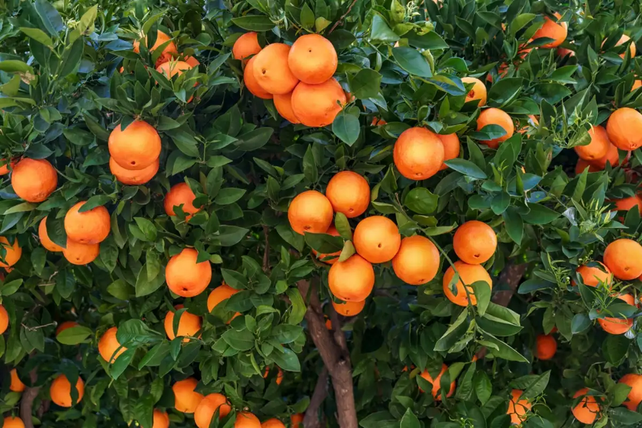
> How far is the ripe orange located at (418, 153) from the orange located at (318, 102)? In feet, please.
0.5
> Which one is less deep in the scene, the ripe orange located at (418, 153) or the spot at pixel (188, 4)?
ripe orange located at (418, 153)
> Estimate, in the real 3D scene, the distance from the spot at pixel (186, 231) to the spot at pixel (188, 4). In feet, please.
1.2
